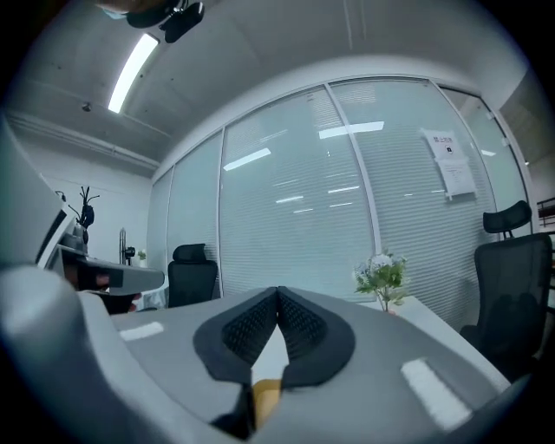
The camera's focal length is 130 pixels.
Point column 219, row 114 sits 1.31m from the camera.
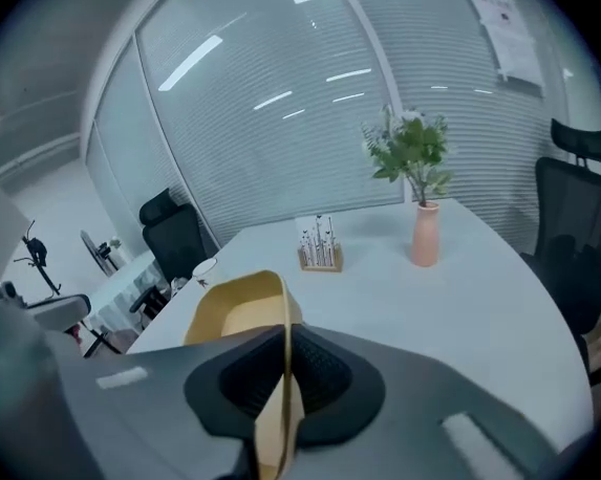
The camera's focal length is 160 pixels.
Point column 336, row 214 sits 0.65m from the camera.
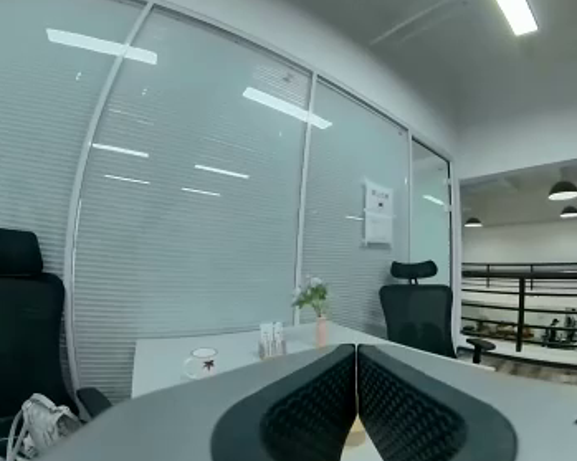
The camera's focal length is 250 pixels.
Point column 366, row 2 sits 1.85m from the camera.
